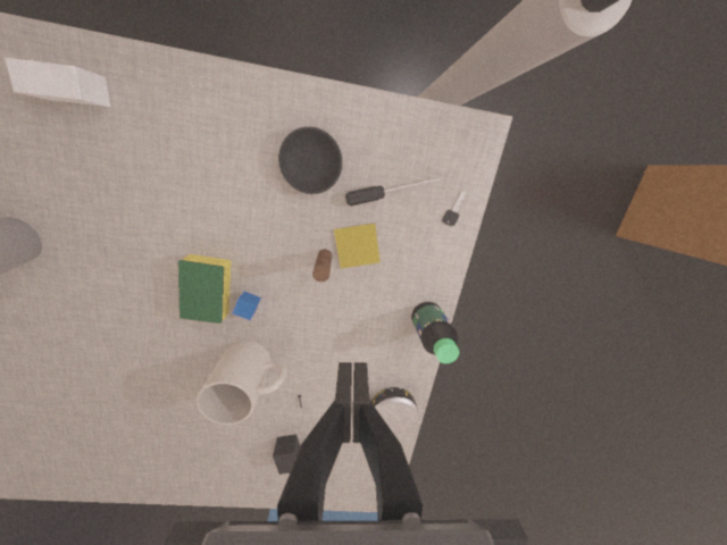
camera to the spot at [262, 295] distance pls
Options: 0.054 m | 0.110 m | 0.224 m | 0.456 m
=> 0.456 m
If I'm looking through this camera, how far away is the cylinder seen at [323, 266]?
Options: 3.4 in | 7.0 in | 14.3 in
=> 14.3 in
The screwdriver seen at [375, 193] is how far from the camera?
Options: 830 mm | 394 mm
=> 394 mm
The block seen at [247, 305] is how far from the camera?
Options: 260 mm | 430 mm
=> 430 mm
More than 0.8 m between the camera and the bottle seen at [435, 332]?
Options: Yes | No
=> No
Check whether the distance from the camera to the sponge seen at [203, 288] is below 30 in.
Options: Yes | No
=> Yes
